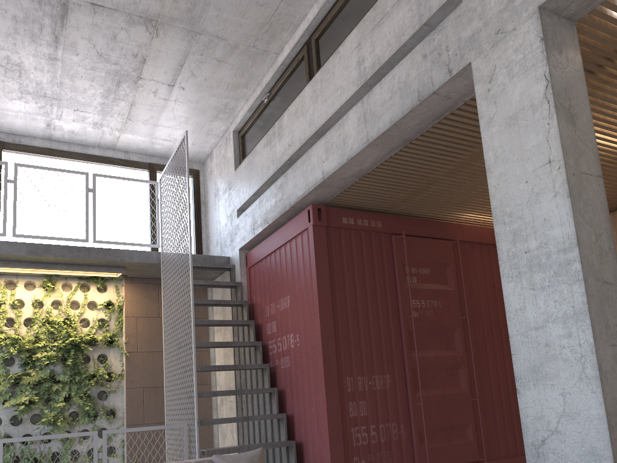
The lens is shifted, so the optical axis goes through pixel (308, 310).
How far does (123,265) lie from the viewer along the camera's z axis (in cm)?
699

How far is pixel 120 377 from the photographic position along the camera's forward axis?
738cm

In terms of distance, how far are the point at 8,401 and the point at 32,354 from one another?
0.67 meters

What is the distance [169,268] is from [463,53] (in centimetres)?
427

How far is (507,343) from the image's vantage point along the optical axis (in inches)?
262

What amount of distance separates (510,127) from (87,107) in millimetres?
5757

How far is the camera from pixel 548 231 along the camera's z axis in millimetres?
2933

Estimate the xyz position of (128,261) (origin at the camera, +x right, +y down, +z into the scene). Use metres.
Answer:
(-2.33, -0.64, 6.83)

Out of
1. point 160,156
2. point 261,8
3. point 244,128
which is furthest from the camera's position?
point 160,156

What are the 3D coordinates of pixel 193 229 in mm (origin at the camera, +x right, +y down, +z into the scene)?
(-1830, -1303, 8425)

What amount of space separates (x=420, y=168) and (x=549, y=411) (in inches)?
114

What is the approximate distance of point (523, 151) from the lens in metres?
3.09

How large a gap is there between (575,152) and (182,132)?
6.04m

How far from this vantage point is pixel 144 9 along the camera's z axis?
5.31m

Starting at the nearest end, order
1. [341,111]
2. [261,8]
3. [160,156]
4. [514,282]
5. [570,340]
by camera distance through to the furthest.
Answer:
[570,340] < [514,282] < [341,111] < [261,8] < [160,156]

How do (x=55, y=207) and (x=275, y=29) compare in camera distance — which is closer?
(x=275, y=29)

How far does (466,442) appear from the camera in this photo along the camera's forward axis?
599 cm

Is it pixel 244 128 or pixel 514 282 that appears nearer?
pixel 514 282

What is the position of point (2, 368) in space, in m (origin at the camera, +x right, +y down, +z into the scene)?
(-3.93, 0.74, 6.79)

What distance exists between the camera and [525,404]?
3047 mm

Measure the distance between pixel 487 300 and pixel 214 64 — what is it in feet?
14.3

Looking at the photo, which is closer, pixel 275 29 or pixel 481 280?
pixel 275 29

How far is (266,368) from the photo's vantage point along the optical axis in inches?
249
